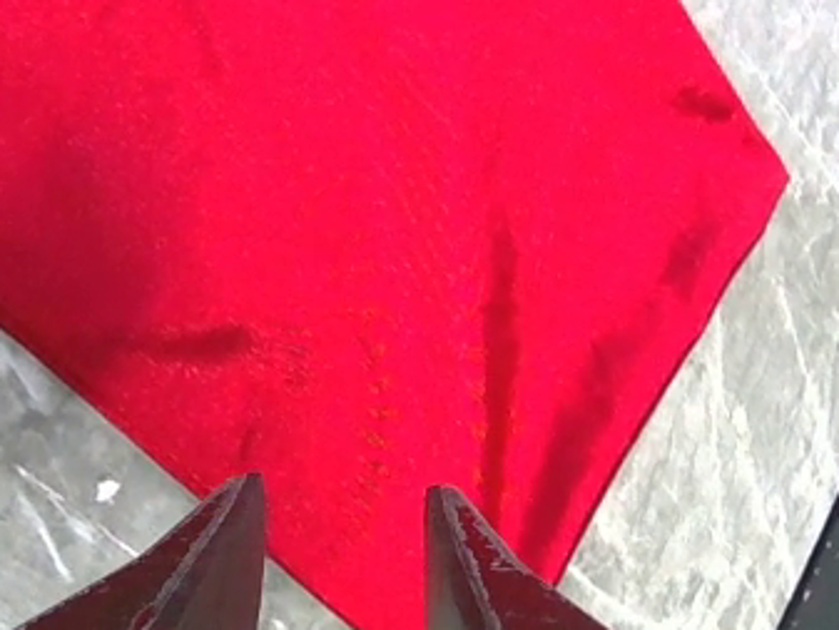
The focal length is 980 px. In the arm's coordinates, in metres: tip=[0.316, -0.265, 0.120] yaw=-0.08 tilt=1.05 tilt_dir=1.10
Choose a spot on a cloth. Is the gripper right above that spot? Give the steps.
Cloth: pixel (309, 108)
Where the gripper would land: (119, 477)
Gap right in the image ≈ 0.048 m
Gap up in the image ≈ 0.099 m
Image right, in the arm's axes = (cos(yaw), sin(yaw)) = (cos(-0.08), sin(-0.08)) = (0.997, -0.080)
Image up, in the arm's axes = (-sin(yaw), cos(yaw)) = (0.080, 0.997)
Move = gap right × image right + gap up × image up = 0.048 × (0.997, -0.080) + 0.099 × (0.080, 0.997) = (0.056, 0.095) m
Goal = tip + move = (0.316, -0.265) + (0.056, 0.095) = (0.372, -0.170) m
Length of the move = √(0.056² + 0.095²) = 0.110 m
Lined up (within 0.02 m)? 0.110 ≥ 0.02, so no
